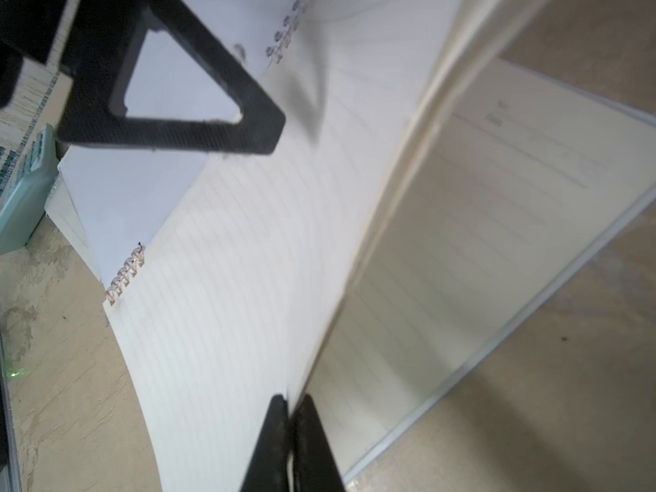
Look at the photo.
### Is the notebook at column 524, row 235 less than 5.3 centimetres out from the lens? Return JSON.
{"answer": false}

### Along the viewing direction, how far away is the surface at column 521, row 471? Report lengths in cm. Return JSON.
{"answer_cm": 11.6}

### Checking: how far is the surface at column 492, row 482 from my camera right now? Report lengths in cm. Return JSON.
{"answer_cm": 11.8}

### Which is further off, the surface at column 36, row 457 or the surface at column 486, row 368? Return JSON.
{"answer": "surface at column 36, row 457"}

### Range to the surface at column 515, row 305? Report lengths in cm. Return JSON.
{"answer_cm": 12.5}

### Give the depth of the surface at column 608, row 173 relative to the camera. Report lengths in cm. Return JSON.
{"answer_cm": 12.1}

